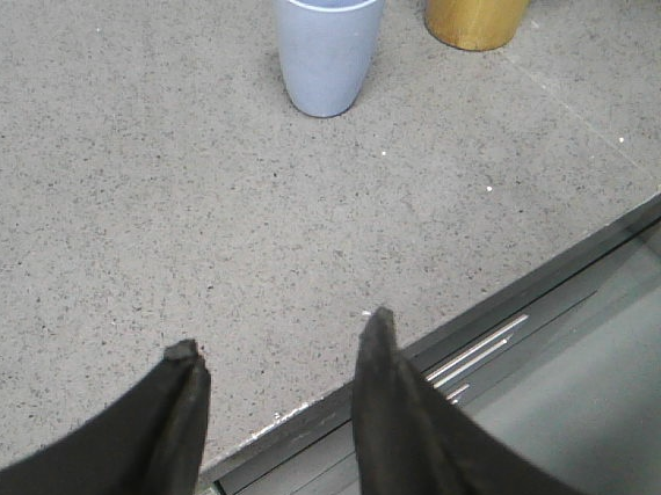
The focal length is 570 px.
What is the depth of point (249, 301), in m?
0.365
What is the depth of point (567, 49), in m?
0.486
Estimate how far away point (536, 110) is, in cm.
44.9
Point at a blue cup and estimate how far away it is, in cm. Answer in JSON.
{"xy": [327, 37], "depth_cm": 36.8}
